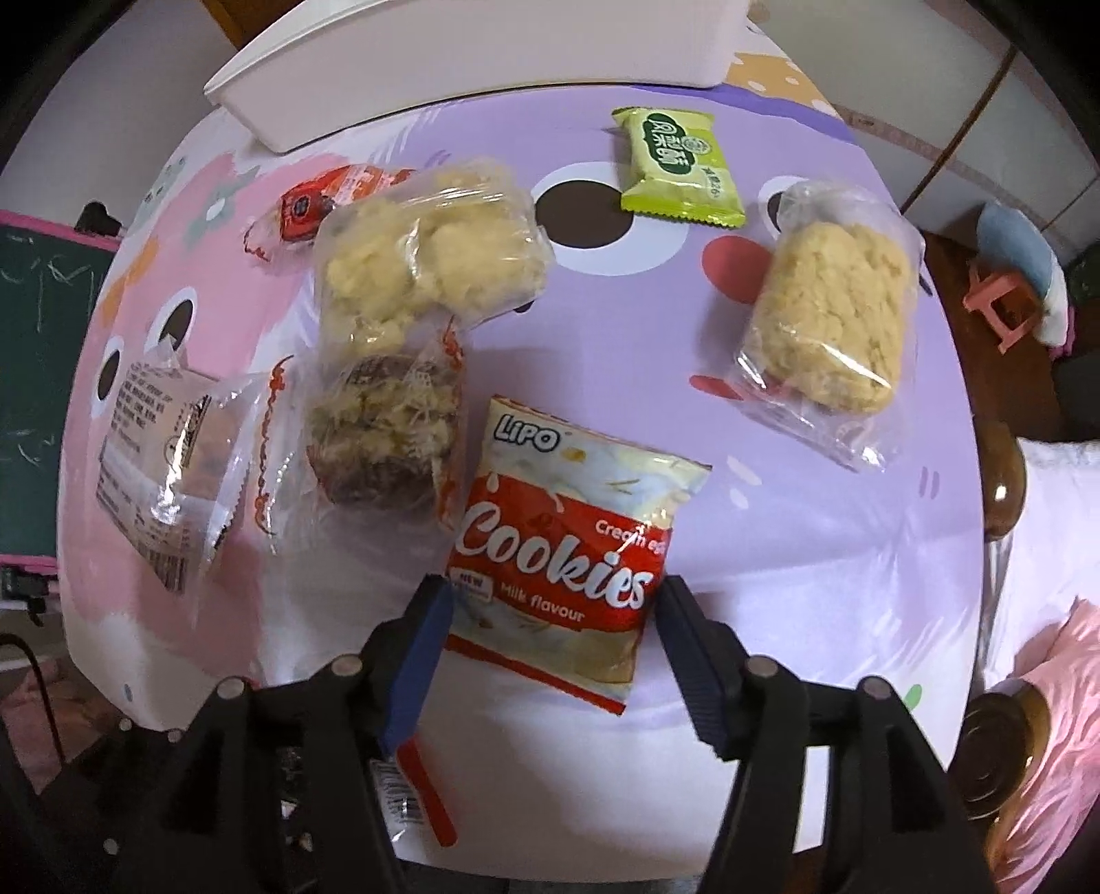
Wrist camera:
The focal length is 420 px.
Moving the red-labelled packet located at (555, 566) toward the green packet located at (681, 172): up or down, as seen in the picture? up
Is the red-labelled packet located at (555, 566) too wide for the fingers, given they open to 10 cm? no
